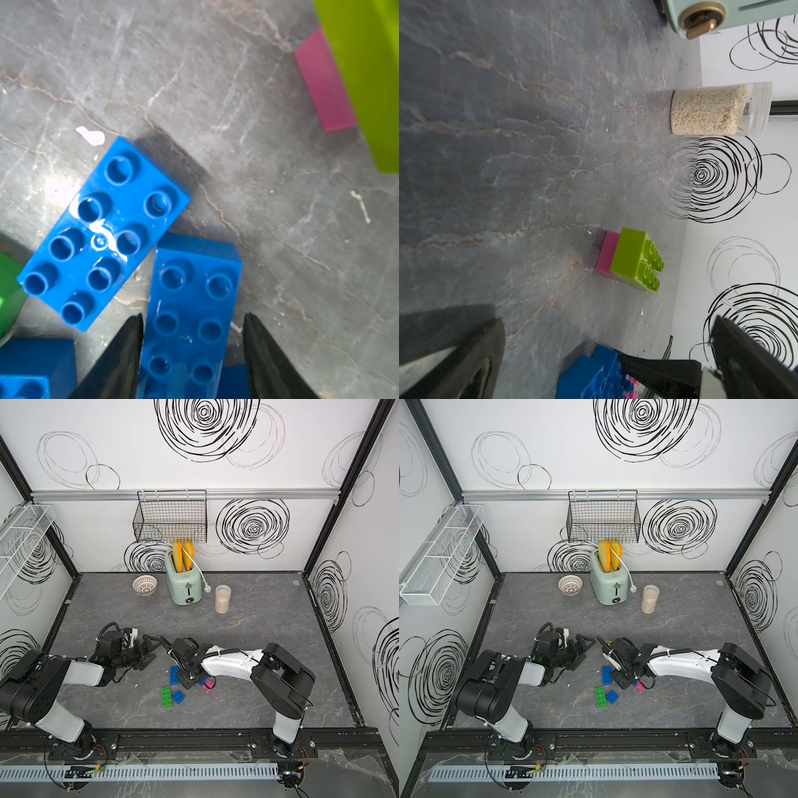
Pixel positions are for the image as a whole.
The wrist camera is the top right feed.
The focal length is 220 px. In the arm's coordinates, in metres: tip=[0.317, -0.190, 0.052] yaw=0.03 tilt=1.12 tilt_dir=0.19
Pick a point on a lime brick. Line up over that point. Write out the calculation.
Lime brick: at (632, 259)
Spot straight below the gripper: (528, 294)
Offset right in the picture ≈ 0.062 m
Offset up in the picture ≈ -0.007 m (measured in the arm's xy plane; from this camera angle, the point appears above the landing spot)
Picture right, in the arm's axes = (cos(yaw), sin(yaw)) = (cos(0.03), sin(0.03)) = (1.000, 0.030)
Picture up, in the arm's axes = (-sin(yaw), cos(yaw)) = (-0.030, 1.000)
Move = offset right · picture right + offset up · picture up = 0.062 · (1.000, 0.030) + (-0.007) · (-0.030, 1.000) = (0.062, -0.005) m
New position = tip + move = (0.317, -0.190) + (0.062, -0.005) = (0.379, -0.195) m
Distance to move = √(0.062² + (-0.005)²) = 0.062 m
Lined up before moving (within 0.02 m)? 0.062 ≥ 0.02, so no
